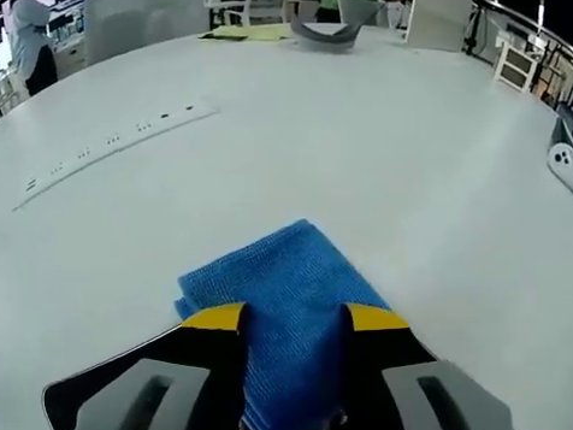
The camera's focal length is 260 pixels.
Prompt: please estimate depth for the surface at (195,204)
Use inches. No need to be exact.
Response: 7 in

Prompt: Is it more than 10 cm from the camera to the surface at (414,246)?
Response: yes

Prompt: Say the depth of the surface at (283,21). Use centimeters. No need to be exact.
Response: 208 cm

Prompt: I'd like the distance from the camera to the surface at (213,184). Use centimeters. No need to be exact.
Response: 20 cm

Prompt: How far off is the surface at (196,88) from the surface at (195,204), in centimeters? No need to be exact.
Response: 24 cm

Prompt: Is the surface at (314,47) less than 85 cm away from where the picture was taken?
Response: yes

